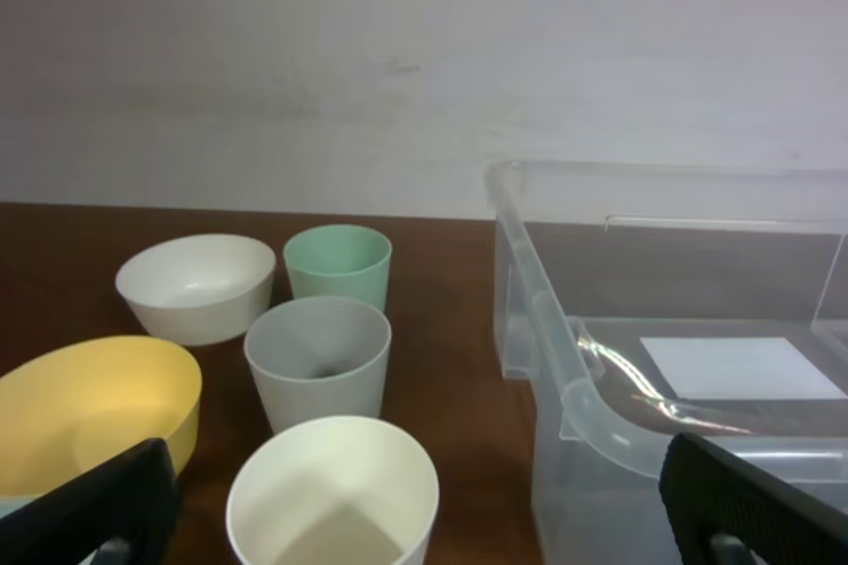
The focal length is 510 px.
The sideways correction needed to align the end effector with the white bowl at (x=195, y=281) is 0.205 m to the left.
Of the container at (x=712, y=291) and the white cup at (x=335, y=485), the one with less distance to the fingertips is the white cup.
The forward offset of the white bowl at (x=195, y=281) from the gripper's fingertips along the approach axis is 0.335 m.
